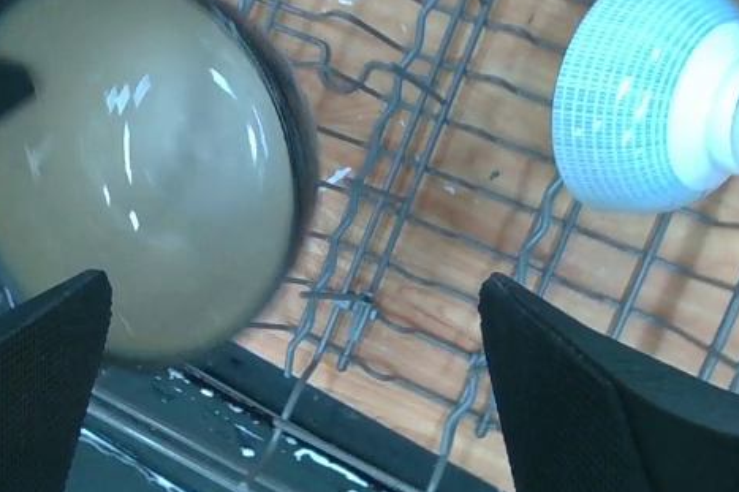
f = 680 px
> What distance is the blue-and-white patterned bowl at column 668, row 90 from the robot's fingertips? (Unit: cm) Just the number.
19.6
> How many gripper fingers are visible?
Two fingers
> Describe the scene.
A gripper is held over a grey wire dish rack that has a wood-grain surface and a dark, wet tray beneath it. A large, shiny, brownish-grey rounded object is at the upper left, and an overturned light blue and white patterned bowl is at the upper right.
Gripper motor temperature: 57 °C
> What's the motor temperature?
The gripper motor temperature is 57 °C.
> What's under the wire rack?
A wood-grain surface and a dark, wet tray
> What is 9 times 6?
Nine times six is 54.
